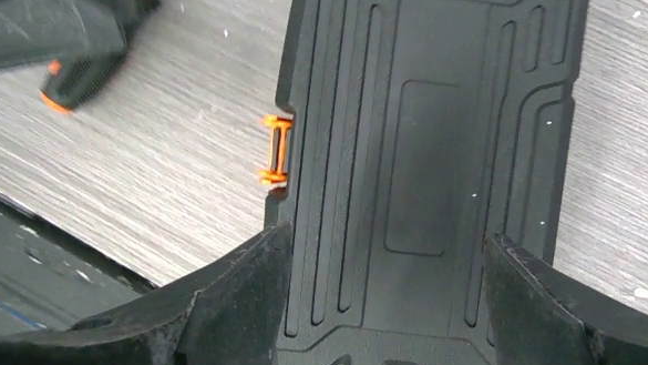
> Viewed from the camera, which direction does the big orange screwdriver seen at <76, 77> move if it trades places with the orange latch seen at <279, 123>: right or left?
right
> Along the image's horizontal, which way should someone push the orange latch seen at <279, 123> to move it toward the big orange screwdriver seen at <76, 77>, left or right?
left
